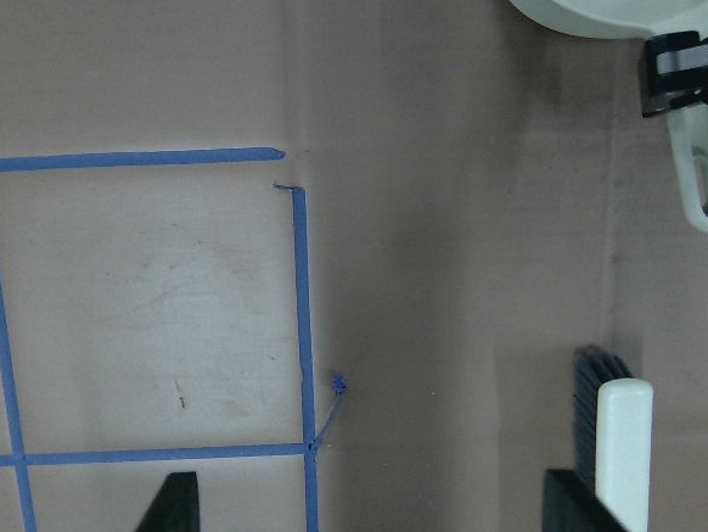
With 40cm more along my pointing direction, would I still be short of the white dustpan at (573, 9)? no
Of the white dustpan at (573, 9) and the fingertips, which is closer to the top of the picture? the white dustpan at (573, 9)
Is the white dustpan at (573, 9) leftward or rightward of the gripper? right
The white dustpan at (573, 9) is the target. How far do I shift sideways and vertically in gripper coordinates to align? right by 14.5cm; up by 21.1cm
